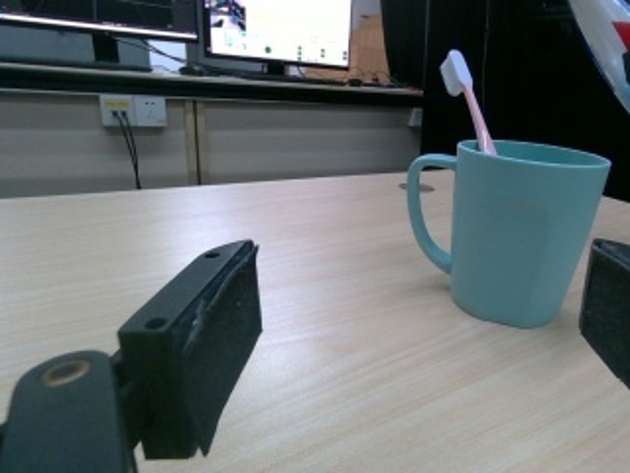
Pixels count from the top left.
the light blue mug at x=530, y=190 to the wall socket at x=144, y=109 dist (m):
1.31
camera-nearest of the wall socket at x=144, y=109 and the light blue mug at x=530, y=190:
light blue mug
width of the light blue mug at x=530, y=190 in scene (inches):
4
